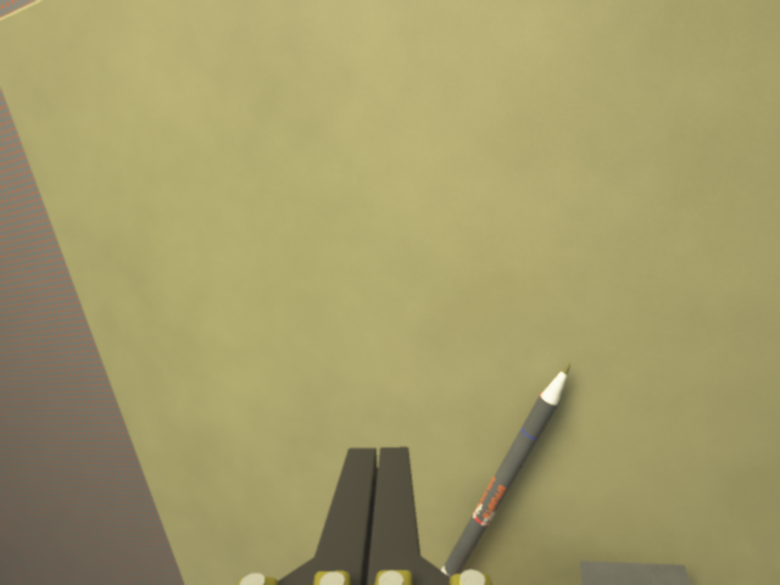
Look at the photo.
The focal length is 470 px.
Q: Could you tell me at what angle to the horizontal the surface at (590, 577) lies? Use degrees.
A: 90 degrees
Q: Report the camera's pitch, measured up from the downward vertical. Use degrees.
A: 25 degrees
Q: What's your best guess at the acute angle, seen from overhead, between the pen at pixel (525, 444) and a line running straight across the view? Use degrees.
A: 71 degrees
